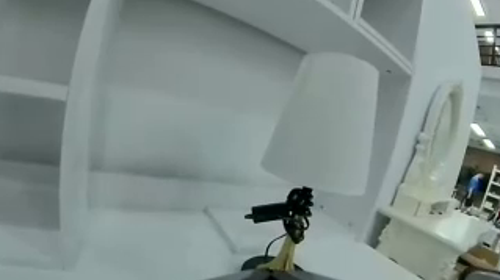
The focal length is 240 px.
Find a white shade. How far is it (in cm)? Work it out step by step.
Location: (323, 136)
Opposite edges: (311, 187), (338, 55)
Span in pixels = sqrt((338 - 311)**2 + (187 - 55)**2) = 135 px
Real span ~ 16.4 cm
Depth = focal length * real span / span in pixels = 240 * 16.4 / 135 = 29.2 cm
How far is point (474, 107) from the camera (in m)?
1.785
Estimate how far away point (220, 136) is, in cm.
60.8
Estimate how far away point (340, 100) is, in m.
0.271
